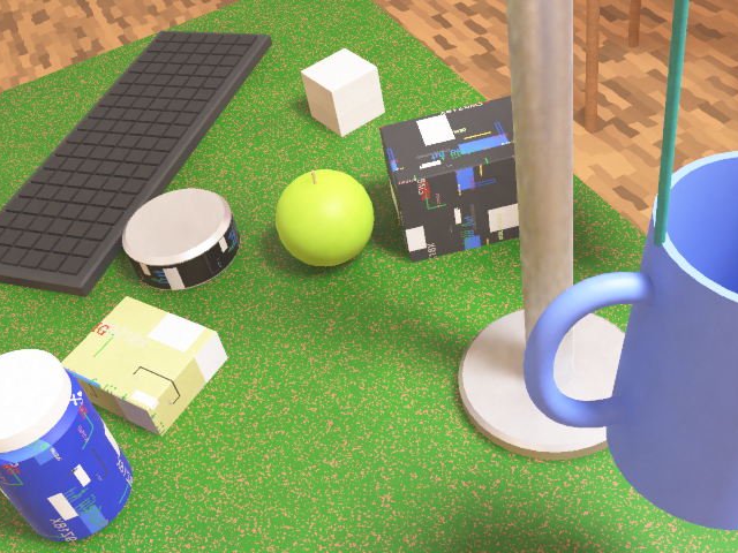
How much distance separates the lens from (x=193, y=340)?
1.915ft

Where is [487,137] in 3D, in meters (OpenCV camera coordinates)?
(0.081, -0.096, 0.611)

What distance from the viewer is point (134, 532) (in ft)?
1.712

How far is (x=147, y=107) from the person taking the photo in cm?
82.5

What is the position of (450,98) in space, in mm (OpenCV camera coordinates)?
(72, -157, 783)

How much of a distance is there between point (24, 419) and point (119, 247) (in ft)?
0.881

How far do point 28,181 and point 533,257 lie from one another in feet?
1.651

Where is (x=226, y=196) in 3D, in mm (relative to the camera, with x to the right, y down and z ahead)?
(-118, -67, 736)

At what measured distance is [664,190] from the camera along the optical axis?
0.246m

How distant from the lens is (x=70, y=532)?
512 millimetres

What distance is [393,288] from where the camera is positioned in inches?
24.77

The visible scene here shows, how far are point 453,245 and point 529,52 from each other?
277 millimetres

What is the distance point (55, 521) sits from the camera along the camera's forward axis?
1.647ft

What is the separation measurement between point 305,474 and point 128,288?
23.1cm

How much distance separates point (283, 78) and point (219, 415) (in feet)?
1.295

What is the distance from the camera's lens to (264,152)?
0.771 meters

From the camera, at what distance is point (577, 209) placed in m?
0.656
